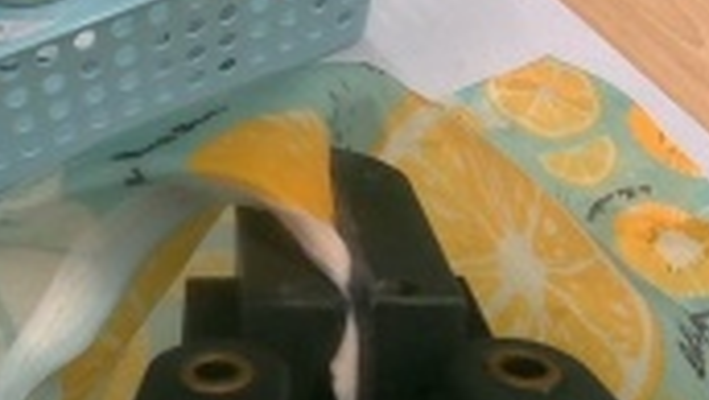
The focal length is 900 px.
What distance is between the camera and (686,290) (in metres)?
0.340

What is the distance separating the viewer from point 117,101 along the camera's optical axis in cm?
35.0

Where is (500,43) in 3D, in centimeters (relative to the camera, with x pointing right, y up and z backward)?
(6.6, 7.4, -43.1)

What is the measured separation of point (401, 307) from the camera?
7.8 centimetres

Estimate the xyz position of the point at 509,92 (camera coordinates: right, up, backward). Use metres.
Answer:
(0.064, 0.046, -0.396)

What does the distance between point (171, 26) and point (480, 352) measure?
281 mm

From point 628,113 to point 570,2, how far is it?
0.343 ft

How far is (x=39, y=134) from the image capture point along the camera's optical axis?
33.8cm

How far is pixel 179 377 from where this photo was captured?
0.225 ft

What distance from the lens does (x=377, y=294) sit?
0.256 feet

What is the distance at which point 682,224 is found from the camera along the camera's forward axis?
360mm

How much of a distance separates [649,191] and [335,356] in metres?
0.311

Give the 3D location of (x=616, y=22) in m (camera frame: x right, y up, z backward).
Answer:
(0.129, 0.090, -0.470)

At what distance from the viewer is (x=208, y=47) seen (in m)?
0.358

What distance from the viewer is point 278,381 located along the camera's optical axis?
69 millimetres

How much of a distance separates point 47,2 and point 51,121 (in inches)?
4.25

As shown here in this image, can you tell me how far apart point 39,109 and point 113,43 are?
0.039 meters
